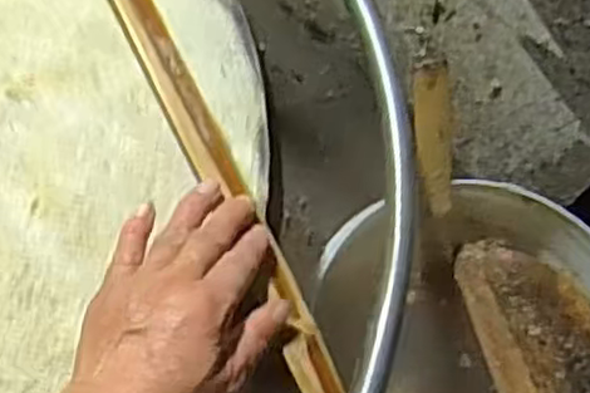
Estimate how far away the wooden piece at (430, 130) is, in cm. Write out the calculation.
Endpoints: (430, 60), (437, 217)
True size ≈ 12.4 cm
Size in the image = √((437 - 430)² + (217 - 60)²) = 157 px
Focal length ≈ 860 px
Depth = focal length · true size / size in the image = 860 · 12.4 / 157 = 67.9 cm
